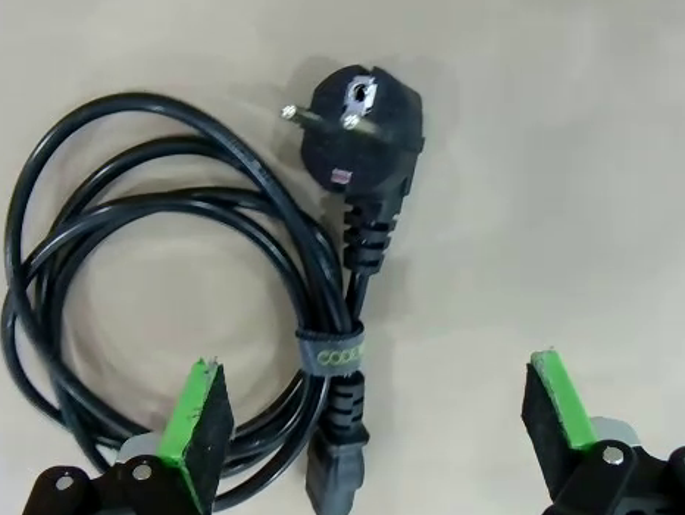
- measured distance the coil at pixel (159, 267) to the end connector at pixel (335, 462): 3.6 inches
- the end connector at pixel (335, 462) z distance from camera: 7.1 inches
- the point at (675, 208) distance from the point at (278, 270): 6.8 inches
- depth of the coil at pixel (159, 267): 6.8 inches
